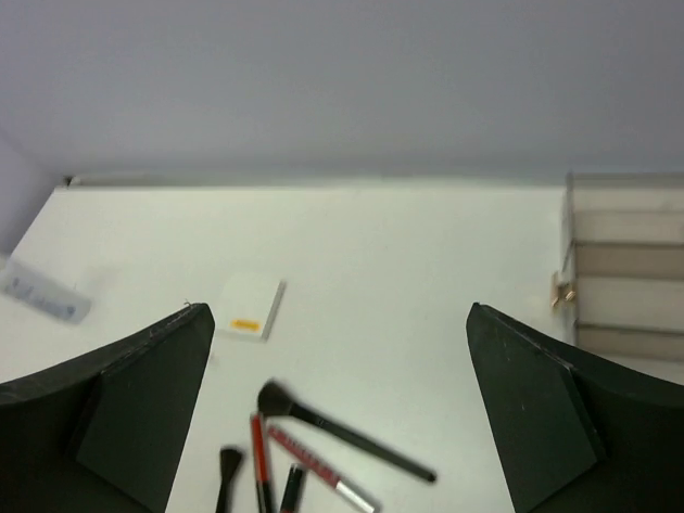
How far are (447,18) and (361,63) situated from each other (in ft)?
0.326

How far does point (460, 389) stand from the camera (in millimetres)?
404

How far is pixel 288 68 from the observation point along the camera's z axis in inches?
18.65

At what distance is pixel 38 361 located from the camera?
575 mm

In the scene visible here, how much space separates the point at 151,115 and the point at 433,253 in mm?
440

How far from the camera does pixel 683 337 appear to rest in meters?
0.326

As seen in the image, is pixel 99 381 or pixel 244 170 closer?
pixel 99 381

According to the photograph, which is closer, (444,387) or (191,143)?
(444,387)

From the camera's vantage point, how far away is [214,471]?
0.430m

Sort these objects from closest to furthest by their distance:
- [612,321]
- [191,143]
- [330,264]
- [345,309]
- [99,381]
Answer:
[99,381], [612,321], [345,309], [330,264], [191,143]

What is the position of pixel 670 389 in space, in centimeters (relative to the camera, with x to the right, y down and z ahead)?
(5.6, 2.3, 7.3)

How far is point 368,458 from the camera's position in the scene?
39.6 centimetres

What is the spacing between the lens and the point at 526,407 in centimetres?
10.2

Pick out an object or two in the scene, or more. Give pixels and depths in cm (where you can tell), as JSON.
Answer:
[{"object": "red pencils", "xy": [256, 462], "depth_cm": 41.3}, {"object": "long black brush", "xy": [341, 430], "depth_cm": 40.8}, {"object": "clear tiered plastic organizer", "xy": [629, 267]}]

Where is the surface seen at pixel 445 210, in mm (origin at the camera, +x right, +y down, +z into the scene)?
(125, -55, 516)

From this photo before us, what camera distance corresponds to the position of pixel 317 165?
2.010 ft

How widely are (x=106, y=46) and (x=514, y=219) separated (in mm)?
524

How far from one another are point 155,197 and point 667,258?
67.4cm
